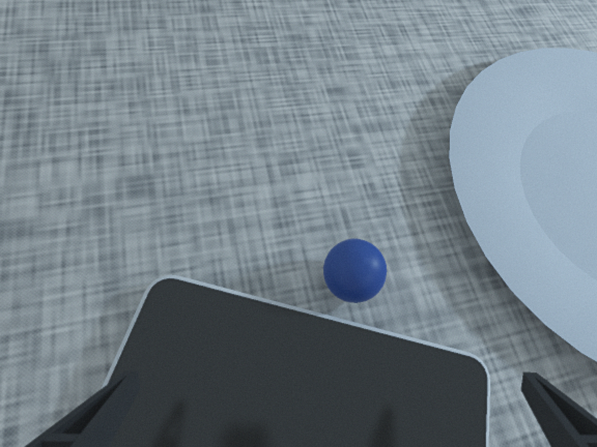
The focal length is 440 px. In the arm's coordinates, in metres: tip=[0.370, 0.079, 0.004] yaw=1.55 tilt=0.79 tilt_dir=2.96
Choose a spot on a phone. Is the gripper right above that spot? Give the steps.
Phone: pixel (288, 378)
Spot straight below the gripper: (305, 398)
Gap right in the image ≈ -0.007 m
Gap up in the image ≈ 0.008 m
Image right, in the arm's axes = (cos(yaw), sin(yaw)) = (cos(1.55), sin(1.55)) = (0.021, 1.000)
Image up, in the arm's axes = (-sin(yaw), cos(yaw)) = (-1.000, 0.021)
Move = gap right × image right + gap up × image up = -0.007 × (0.021, 1.000) + 0.008 × (-1.000, 0.021) = (-0.008, -0.007) m
Target = tip + move = (0.370, 0.079) + (-0.008, -0.007) = (0.362, 0.072) m
Length of the move = √((-0.008)² + (-0.007)²) = 0.011 m
Lined up (within 0.02 m)? 0.011 < 0.02, so yes
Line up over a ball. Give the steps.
Ball: pixel (354, 270)
Spot straight below the gripper: (305, 398)
Gap right in the image ≈ 0.016 m
Gap up in the image ≈ 0.047 m
Image right, in the arm's axes = (cos(yaw), sin(yaw)) = (cos(1.55), sin(1.55)) = (0.021, 1.000)
Image up, in the arm's axes = (-sin(yaw), cos(yaw)) = (-1.000, 0.021)
Move = gap right × image right + gap up × image up = 0.016 × (0.021, 1.000) + 0.047 × (-1.000, 0.021) = (-0.047, 0.017) m
Target = tip + move = (0.370, 0.079) + (-0.047, 0.017) = (0.323, 0.096) m
Length of the move = √((-0.047)² + 0.017²) = 0.050 m
Lined up before the move (within 0.02 m)? 0.050 ≥ 0.02, so no
